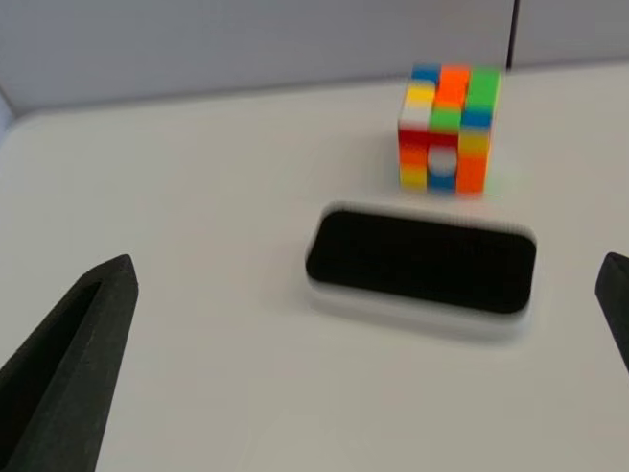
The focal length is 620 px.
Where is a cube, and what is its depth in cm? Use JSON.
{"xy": [449, 128], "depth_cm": 37.0}
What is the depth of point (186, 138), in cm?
48.1
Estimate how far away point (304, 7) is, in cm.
43.5
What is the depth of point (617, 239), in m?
0.380
